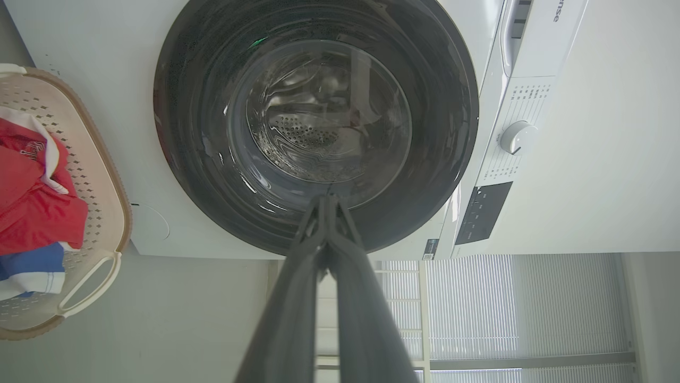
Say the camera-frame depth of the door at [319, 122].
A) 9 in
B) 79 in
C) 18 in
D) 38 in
C) 18 in
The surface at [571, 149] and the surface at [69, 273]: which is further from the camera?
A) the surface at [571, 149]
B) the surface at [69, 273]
A) the surface at [571, 149]
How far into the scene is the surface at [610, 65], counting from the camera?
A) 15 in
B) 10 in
A) 15 in
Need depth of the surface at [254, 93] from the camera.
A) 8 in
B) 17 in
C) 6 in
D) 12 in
B) 17 in
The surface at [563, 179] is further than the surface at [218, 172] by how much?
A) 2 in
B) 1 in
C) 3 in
C) 3 in
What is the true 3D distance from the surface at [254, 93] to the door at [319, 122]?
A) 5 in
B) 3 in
A) 5 in
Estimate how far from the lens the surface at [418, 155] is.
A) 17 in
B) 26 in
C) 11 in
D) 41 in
A) 17 in
